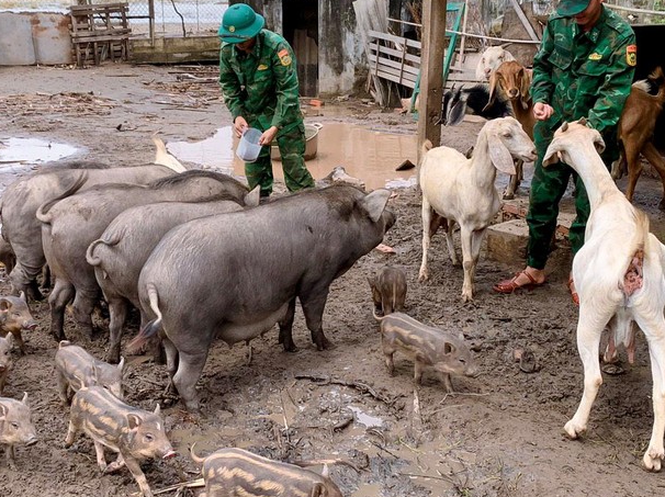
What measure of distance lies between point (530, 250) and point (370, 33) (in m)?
10.8

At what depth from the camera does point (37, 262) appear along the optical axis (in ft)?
20.9

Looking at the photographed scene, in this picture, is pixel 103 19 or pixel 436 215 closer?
pixel 436 215

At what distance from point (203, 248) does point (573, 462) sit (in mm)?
2306

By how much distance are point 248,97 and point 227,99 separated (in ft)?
0.63

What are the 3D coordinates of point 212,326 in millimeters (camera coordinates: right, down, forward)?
(-693, 448, 5053)

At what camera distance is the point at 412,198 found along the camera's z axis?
9.42 m

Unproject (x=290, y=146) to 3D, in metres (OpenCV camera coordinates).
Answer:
(-0.37, -0.89, 7.62)

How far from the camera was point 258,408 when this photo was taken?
507 cm

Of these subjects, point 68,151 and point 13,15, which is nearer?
point 68,151

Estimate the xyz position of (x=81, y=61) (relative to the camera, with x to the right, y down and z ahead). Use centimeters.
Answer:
(-608, -452, 2105)

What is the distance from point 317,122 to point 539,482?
1086 centimetres

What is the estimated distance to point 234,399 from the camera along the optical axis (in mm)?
5179

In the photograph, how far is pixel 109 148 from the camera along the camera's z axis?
11.9 metres

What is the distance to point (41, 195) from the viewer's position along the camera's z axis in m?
6.20

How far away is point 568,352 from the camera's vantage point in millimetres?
5683

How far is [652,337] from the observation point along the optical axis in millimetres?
4352

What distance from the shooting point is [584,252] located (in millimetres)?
4746

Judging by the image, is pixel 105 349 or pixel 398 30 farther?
pixel 398 30

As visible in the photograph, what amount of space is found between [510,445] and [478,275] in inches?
107

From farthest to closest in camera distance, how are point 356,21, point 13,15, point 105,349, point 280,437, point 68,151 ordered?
point 13,15
point 356,21
point 68,151
point 105,349
point 280,437

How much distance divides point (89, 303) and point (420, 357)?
229cm

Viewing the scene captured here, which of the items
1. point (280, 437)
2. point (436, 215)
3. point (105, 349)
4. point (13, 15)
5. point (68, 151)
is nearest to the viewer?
point (280, 437)
